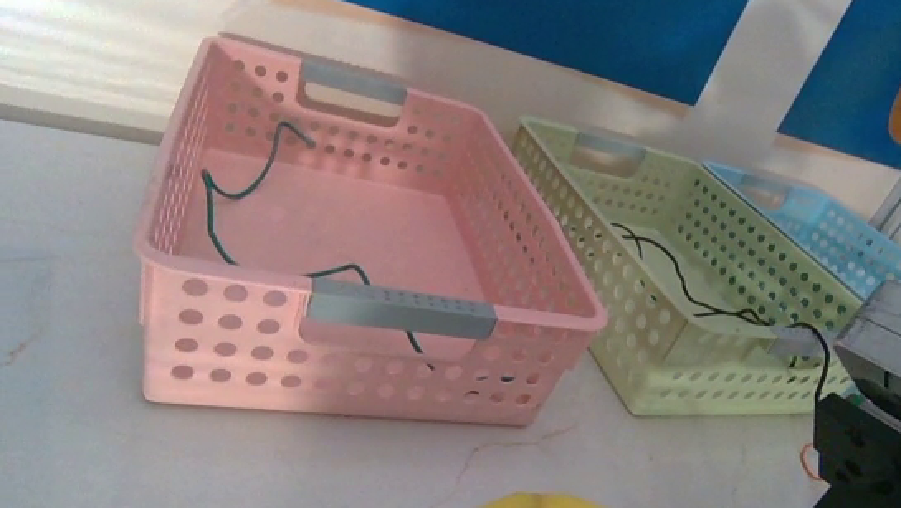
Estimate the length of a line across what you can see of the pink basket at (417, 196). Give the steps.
Real size: about 21.3 cm
Edges: (142, 216), (566, 244)
Apparent size = sqrt((566 - 142)^2 + (244 - 216)^2) = 425 px
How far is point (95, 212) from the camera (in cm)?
37.7
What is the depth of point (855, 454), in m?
0.202
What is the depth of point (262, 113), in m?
0.477
